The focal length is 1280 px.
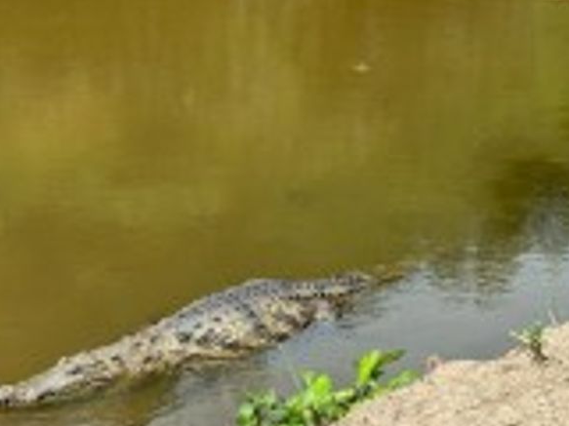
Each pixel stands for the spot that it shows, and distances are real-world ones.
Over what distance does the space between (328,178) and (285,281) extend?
2.16 m

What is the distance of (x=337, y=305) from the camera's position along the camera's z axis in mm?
7808

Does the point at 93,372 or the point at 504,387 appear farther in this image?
the point at 93,372

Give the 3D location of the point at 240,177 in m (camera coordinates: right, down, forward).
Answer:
(-0.34, -0.27, 10.00)

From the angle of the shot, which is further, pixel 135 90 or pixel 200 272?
pixel 135 90

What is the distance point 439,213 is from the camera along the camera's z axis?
927 centimetres

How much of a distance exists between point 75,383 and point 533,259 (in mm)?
3295

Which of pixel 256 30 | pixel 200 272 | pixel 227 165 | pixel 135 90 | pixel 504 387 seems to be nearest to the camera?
pixel 504 387

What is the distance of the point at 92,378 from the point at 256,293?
121cm

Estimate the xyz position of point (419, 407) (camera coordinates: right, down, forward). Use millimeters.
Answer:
(562, 815, 5353)

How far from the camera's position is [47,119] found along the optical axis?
11.5 meters

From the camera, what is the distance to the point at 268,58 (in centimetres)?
1353

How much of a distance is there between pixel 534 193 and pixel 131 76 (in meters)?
4.77

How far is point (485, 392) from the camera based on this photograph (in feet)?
17.6

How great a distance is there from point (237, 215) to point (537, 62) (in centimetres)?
523

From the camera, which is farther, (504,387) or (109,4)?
(109,4)

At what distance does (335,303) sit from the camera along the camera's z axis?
25.6ft

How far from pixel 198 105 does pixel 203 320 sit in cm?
493

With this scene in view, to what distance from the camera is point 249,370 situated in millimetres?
7218

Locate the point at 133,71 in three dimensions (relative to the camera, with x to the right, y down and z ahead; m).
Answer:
(-1.51, -1.42, 12.88)

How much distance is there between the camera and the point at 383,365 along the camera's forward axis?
6187 mm

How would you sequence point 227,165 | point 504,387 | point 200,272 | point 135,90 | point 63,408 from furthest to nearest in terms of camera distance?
point 135,90 → point 227,165 → point 200,272 → point 63,408 → point 504,387

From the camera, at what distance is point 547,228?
8.98m
